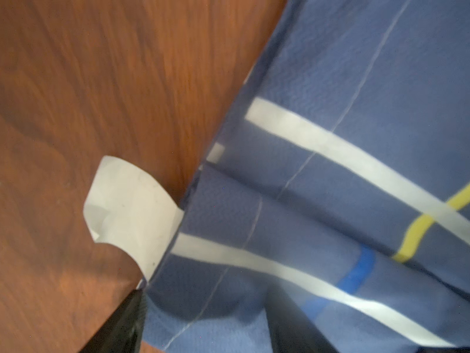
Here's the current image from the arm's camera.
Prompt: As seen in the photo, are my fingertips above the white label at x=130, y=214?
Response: no

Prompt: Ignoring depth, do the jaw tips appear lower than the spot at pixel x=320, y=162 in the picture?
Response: yes

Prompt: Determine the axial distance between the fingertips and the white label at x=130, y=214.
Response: 1 cm

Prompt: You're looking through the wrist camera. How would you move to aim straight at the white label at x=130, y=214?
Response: 4 cm left, 3 cm up

